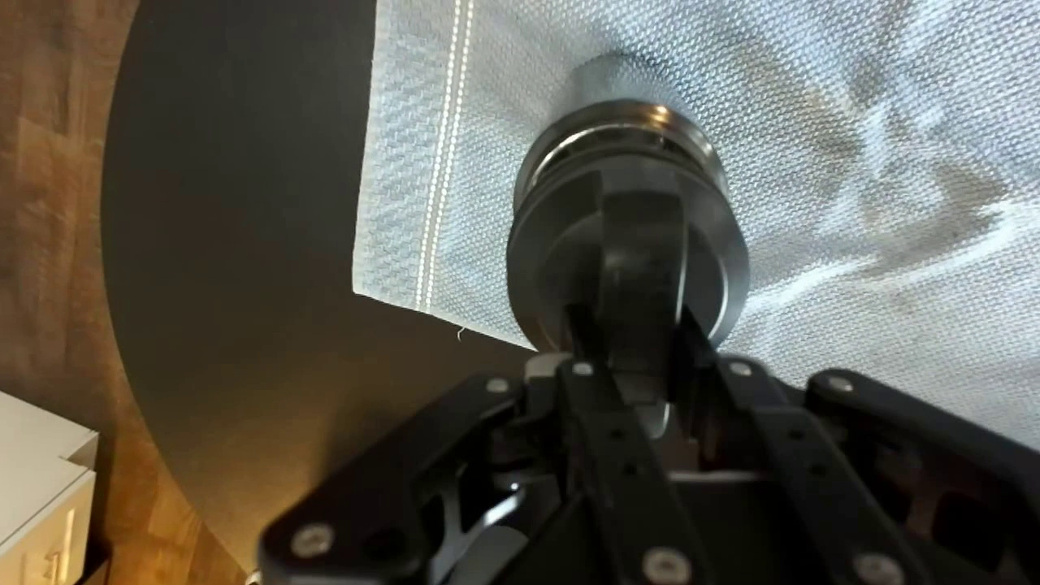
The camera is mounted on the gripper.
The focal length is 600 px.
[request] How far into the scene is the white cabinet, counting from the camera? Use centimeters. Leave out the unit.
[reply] 159.6
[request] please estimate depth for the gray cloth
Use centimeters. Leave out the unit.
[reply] 39.6
